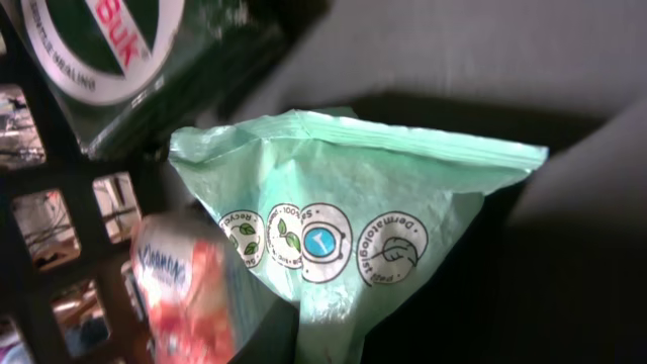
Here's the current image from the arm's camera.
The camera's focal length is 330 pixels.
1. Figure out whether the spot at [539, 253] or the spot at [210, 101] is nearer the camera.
the spot at [539, 253]
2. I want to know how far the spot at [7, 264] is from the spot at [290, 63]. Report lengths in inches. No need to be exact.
about 4 inches
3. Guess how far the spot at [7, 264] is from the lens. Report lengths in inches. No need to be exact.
about 4 inches
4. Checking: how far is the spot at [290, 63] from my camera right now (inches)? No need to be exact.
about 4 inches
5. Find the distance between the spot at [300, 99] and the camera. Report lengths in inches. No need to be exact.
about 4 inches
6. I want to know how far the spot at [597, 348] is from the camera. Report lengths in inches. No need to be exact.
about 3 inches
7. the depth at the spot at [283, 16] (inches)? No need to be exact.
about 3 inches
